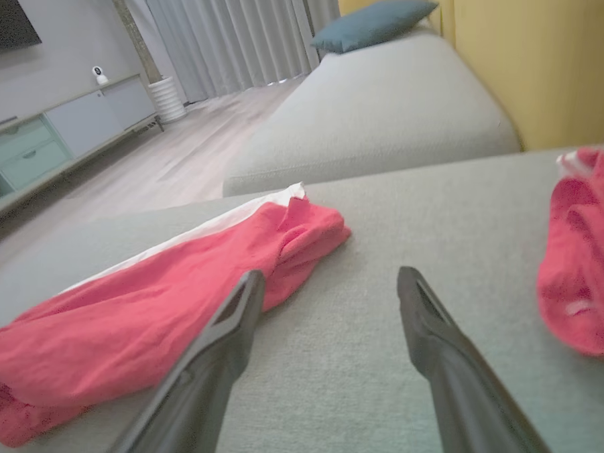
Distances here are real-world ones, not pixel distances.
1. What's the straight distance from the spot at (466, 431) over to the spot at (440, 344)?
The segment joining the spot at (466, 431) and the spot at (440, 344) has a length of 2.1 centimeters.
2. What's the straight distance from the spot at (538, 210) over to the spot at (214, 121)?
The segment joining the spot at (538, 210) and the spot at (214, 121) has a length of 293.2 centimeters.
3. What's the straight distance from the spot at (78, 16) over to the spot at (39, 291)?
The segment joining the spot at (78, 16) and the spot at (39, 291) has a length of 338.9 centimeters.
4. Can you tell if the spot at (39, 291) is closer to the camera than the spot at (538, 210)?
Nope
5. Say the depth of the spot at (440, 344).
In camera coordinates, the spot at (440, 344) has a depth of 7.5 centimeters.
6. Where along the depth axis is the spot at (78, 16), counting from the camera?
The z-distance from the camera to the spot at (78, 16) is 286.2 centimeters.
